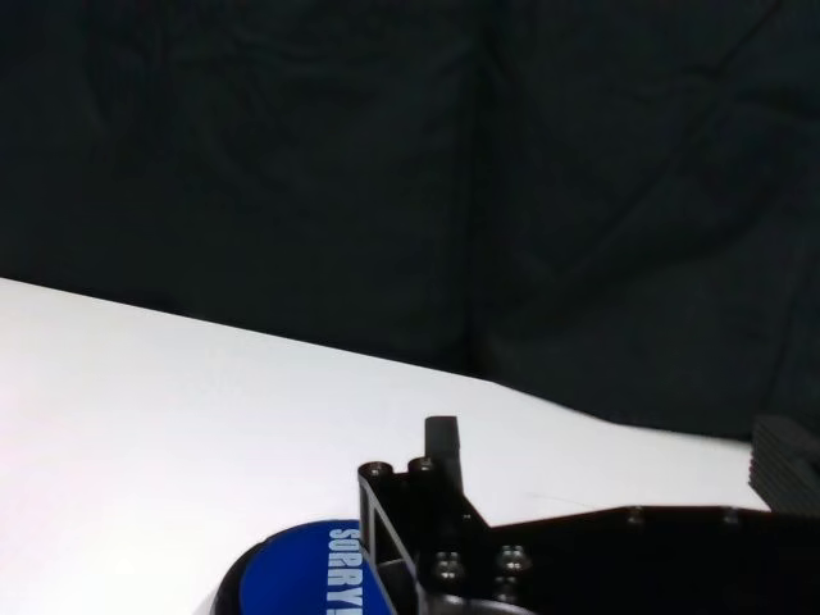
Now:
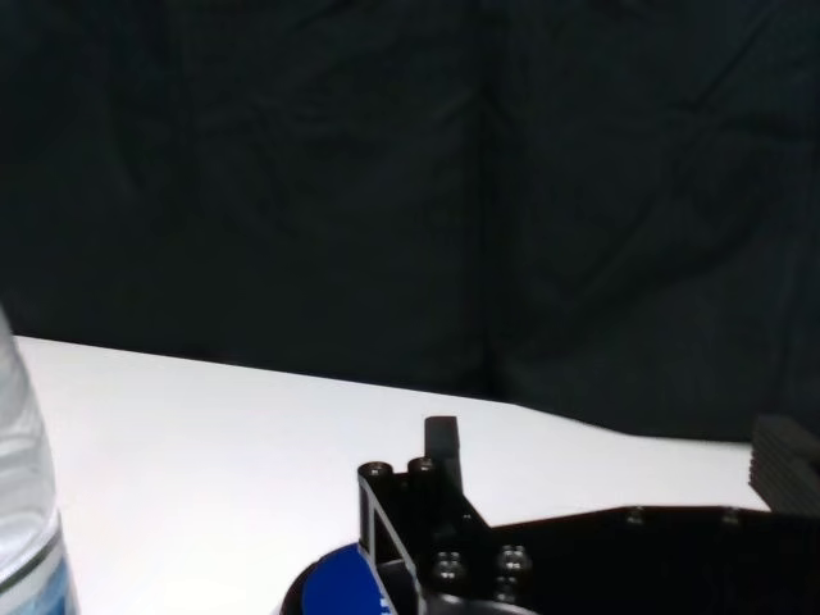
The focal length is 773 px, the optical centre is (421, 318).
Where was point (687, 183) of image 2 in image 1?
[700, 157]
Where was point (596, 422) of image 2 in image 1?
[579, 407]
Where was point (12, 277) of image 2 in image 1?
out of view
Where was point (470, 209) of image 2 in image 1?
[463, 170]
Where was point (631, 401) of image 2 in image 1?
[618, 388]
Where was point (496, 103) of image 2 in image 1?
[500, 54]
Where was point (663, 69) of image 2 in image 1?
[685, 29]
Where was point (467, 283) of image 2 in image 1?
[453, 250]
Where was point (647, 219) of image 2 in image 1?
[653, 194]
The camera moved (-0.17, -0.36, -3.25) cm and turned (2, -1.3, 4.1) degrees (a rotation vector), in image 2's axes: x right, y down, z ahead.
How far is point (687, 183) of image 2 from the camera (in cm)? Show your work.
Same point in image 1: (700, 157)
Lens distortion: small
Corrected for the turn = (700, 157) rotated by (-2, 1.3, -4.1) degrees = (707, 164)
Parallax in x = 707 − 687 = 20 px
Pixels from centre = 707 − 421 = 286 px
Depth = (focal length × move right − pixels from centre × move ahead) / parallax = (773 × (-0.17) − 286 × (-3.25)) / 20 = (-131.41 − (-929.5)) / 20 = 798.09 / 20 = 39.9 cm
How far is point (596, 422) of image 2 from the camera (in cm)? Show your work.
Same point in image 1: (579, 407)
Lens distortion: small
Corrected for the turn = (579, 407) rotated by (-2, 1.3, -4.1) degrees = (605, 423)
Parallax in x = 605 − 596 = 9 px, too small to triangulate
Estimated depth ≈ 46.7 cm
